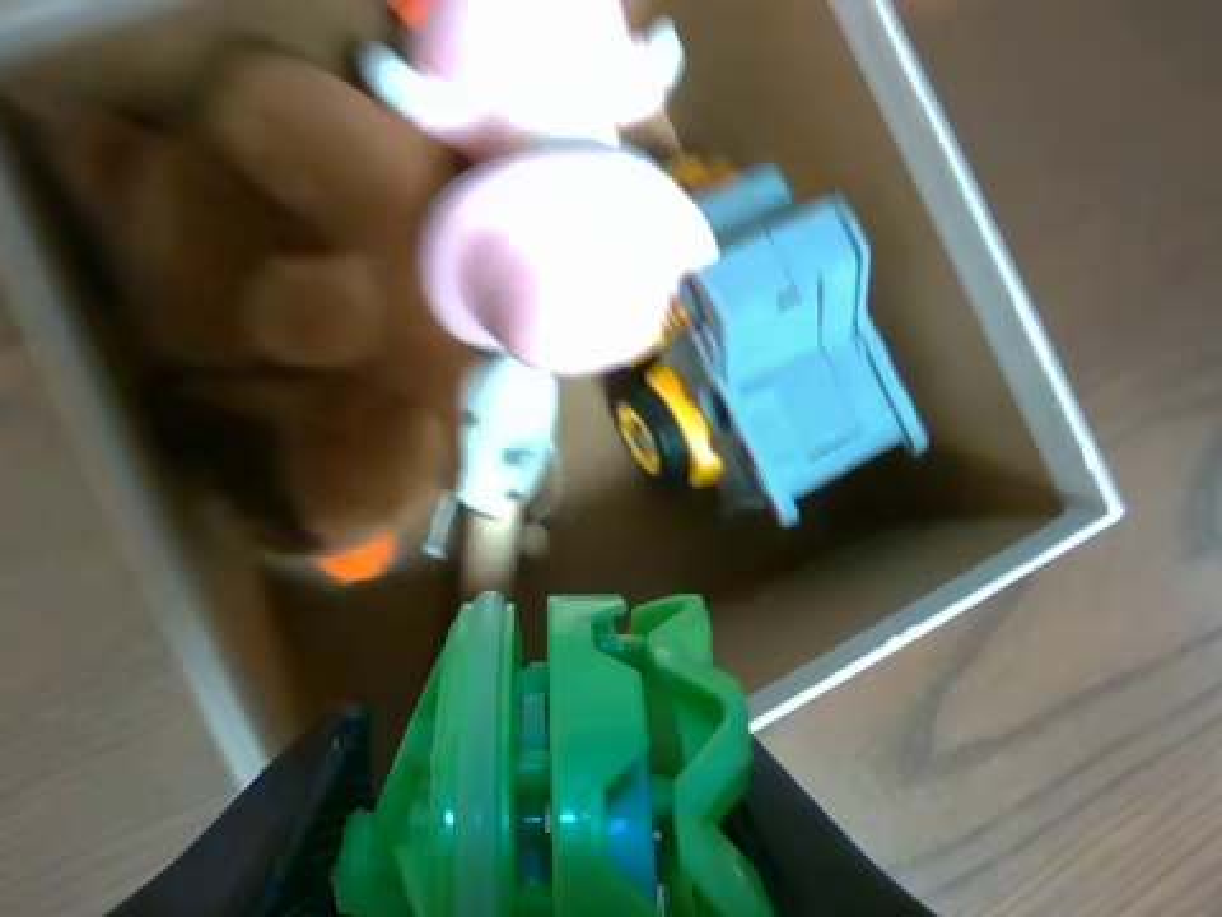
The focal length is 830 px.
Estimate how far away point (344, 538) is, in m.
0.188
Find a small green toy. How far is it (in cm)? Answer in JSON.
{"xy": [568, 780], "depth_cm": 6.9}
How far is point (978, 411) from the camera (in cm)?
19.7
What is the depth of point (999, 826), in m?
0.283
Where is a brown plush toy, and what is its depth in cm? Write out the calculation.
Position in the image: (250, 207)
Edges: (219, 69), (399, 540)
Size in pixels = sqrt((399 - 219)**2 + (540 - 69)**2) = 504 px
True size ~ 10.9 cm
Depth = focal length * true size / size in pixels = 830 * 10.9 / 504 = 18.0 cm
